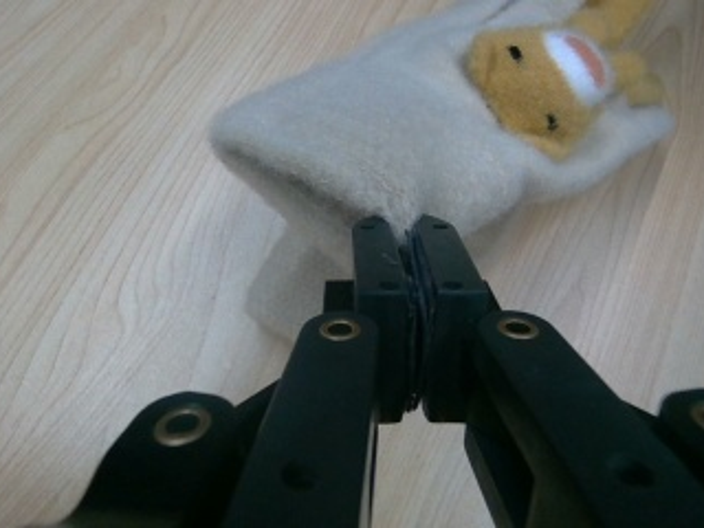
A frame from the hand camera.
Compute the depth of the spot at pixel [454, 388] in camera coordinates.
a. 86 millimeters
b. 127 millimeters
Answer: a. 86 millimeters
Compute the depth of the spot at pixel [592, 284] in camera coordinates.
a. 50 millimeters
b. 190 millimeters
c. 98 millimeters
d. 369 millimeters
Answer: b. 190 millimeters
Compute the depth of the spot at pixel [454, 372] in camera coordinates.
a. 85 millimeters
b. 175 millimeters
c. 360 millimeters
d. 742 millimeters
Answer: a. 85 millimeters
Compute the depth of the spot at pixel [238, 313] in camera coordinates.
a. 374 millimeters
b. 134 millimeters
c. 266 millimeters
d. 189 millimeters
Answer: d. 189 millimeters
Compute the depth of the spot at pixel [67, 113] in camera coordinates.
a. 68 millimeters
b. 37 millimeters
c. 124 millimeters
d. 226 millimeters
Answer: d. 226 millimeters
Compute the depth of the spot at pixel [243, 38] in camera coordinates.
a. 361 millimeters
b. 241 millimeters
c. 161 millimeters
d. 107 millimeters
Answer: b. 241 millimeters
